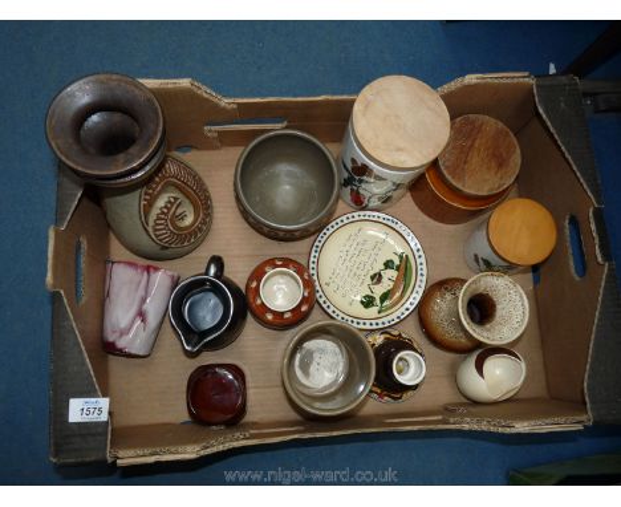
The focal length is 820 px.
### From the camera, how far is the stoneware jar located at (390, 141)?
It's 796 mm away.

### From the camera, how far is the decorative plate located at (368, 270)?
It's 932 mm away.

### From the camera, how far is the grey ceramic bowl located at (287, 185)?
It's 924 mm away.

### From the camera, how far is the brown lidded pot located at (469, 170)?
It's 875 mm away.

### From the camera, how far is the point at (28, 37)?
It's 1102 mm away.

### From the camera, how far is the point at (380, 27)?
It's 1150 mm away.

